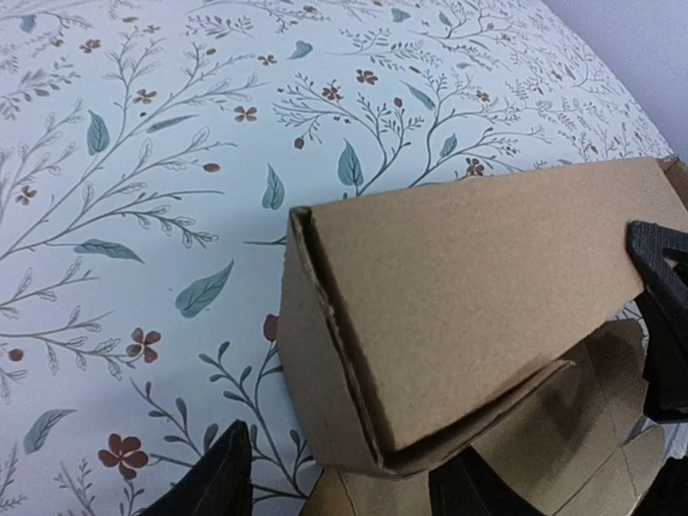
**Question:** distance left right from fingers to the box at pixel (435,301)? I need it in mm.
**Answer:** Approximately 18 mm right.

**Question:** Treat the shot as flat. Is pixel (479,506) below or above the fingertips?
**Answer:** Pixel (479,506) appears below the fingertips in the shot.

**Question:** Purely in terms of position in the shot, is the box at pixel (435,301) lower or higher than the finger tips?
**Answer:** The box at pixel (435,301) is higher in the shot.

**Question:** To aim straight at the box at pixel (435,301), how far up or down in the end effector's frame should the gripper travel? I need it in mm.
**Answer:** It's 49 mm up.

